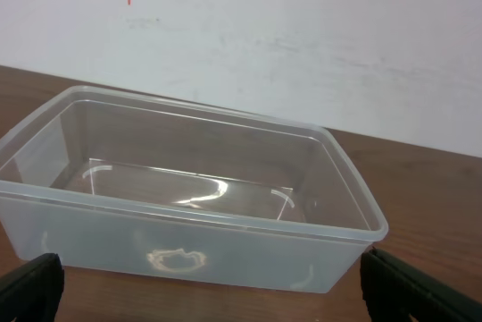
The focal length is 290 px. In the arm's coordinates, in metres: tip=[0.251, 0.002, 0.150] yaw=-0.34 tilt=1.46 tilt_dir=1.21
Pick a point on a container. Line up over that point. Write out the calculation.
Container: pixel (144, 184)
Where the gripper would land: below the picture
Error right in the picture ≈ -0.067 m
Error up in the picture ≈ 0.231 m
Picture right, in the arm's axes = (cos(yaw), sin(yaw)) = (cos(-0.34), sin(-0.34)) = (0.943, -0.333)
Picture up, in the arm's axes = (-sin(yaw), cos(yaw)) = (0.333, 0.943)
Move = error right · picture right + error up · picture up = -0.067 · (0.943, -0.333) + 0.231 · (0.333, 0.943) = (0.014, 0.240) m
Target = tip + move = (0.251, 0.002) + (0.014, 0.240) = (0.265, 0.242) m
Distance to move = √(0.014² + 0.240²) = 0.240 m
Lined up before moving (within 0.02 m)? 0.240 ≥ 0.02, so no
